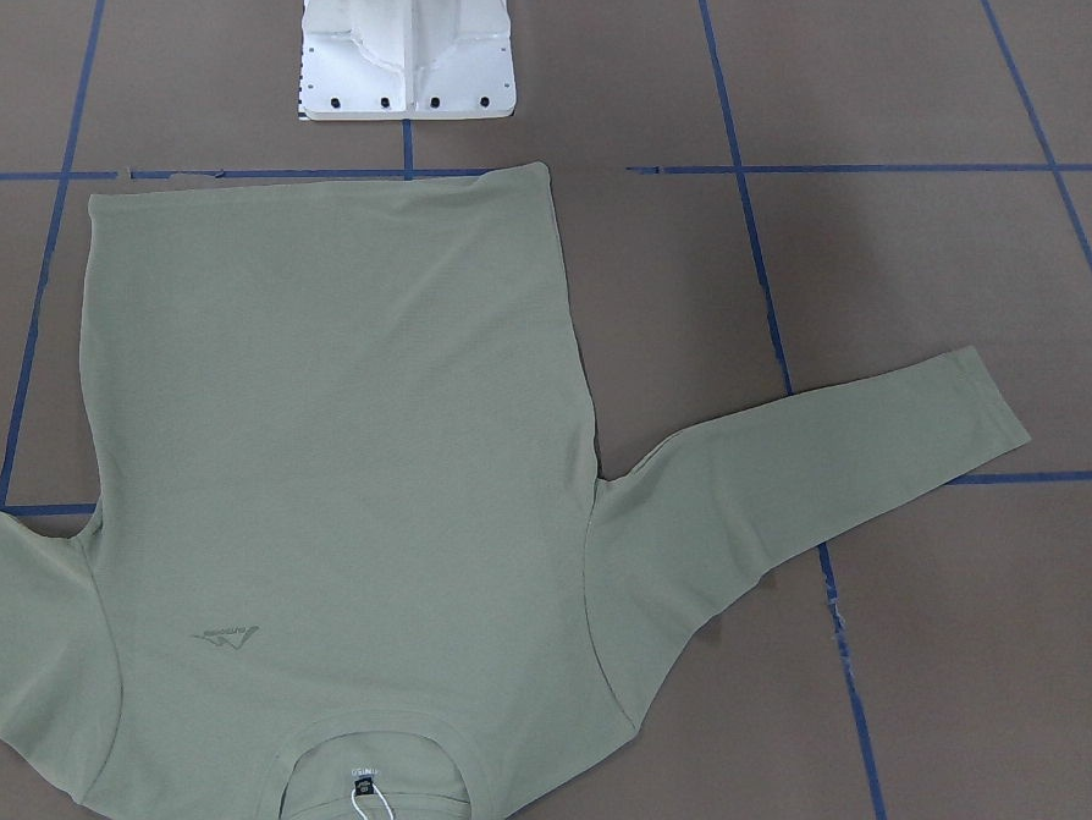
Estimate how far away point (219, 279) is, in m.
0.92
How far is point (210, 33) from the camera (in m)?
1.07
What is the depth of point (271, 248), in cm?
93.9
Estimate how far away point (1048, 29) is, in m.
1.14
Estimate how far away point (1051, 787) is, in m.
0.75
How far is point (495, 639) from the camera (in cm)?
77.7
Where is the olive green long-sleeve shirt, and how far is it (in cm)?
(354, 523), 81.4 cm
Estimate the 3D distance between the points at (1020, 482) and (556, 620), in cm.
51.2
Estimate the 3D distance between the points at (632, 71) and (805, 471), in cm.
55.1
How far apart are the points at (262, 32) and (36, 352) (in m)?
0.50
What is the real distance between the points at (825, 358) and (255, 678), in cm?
67.0
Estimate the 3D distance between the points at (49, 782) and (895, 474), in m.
0.84
